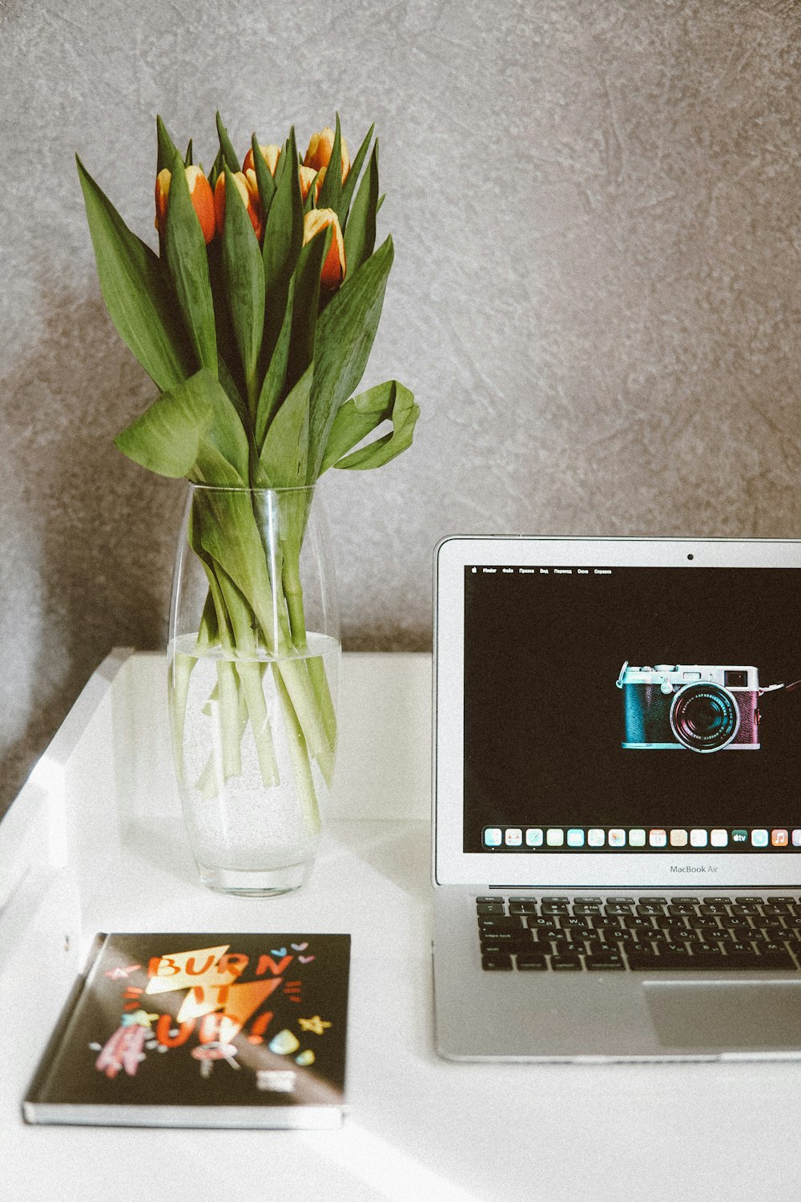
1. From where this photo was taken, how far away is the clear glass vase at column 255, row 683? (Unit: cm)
about 99.8 centimetres
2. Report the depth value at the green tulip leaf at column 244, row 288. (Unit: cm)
about 94.0 centimetres
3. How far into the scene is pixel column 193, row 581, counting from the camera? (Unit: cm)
about 102.1 centimetres
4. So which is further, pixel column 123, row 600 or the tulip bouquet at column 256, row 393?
pixel column 123, row 600
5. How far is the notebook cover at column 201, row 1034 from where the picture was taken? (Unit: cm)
about 86.9 centimetres
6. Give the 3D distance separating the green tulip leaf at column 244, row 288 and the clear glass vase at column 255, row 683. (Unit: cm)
about 25.4 centimetres
